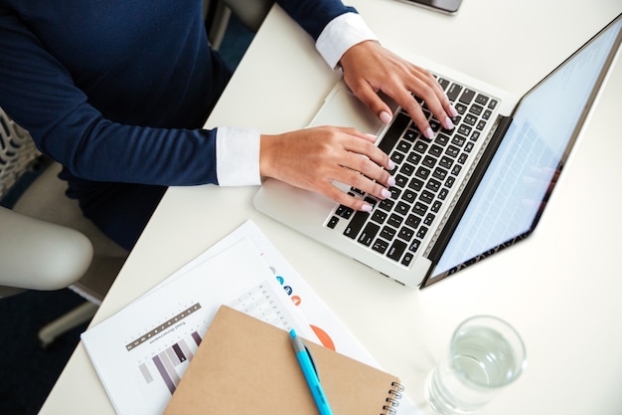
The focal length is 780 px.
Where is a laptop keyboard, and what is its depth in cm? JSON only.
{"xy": [416, 177], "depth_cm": 109.3}
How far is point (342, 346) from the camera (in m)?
0.999
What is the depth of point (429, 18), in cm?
122.7
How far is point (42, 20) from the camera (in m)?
1.021
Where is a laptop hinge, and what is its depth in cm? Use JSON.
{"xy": [469, 189], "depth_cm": 107.5}
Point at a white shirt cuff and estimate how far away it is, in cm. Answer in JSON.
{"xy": [342, 37], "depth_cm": 116.1}
